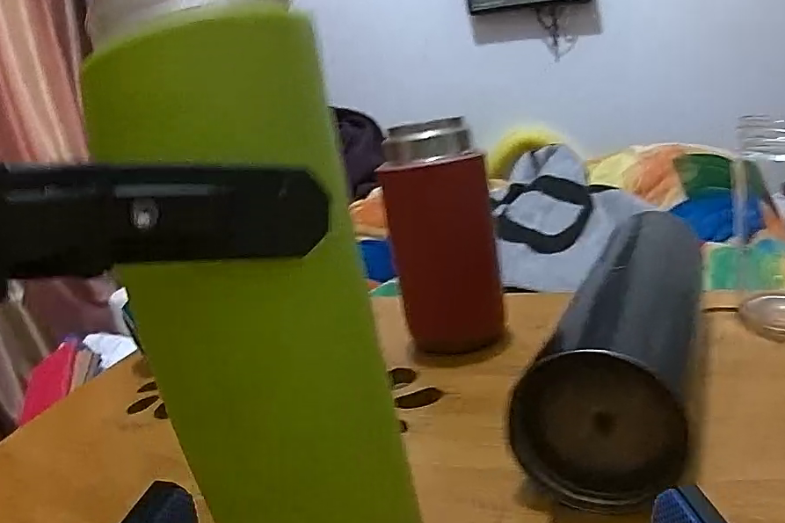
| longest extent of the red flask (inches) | 5 |
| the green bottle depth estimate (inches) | 4 |
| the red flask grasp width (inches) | 2 |
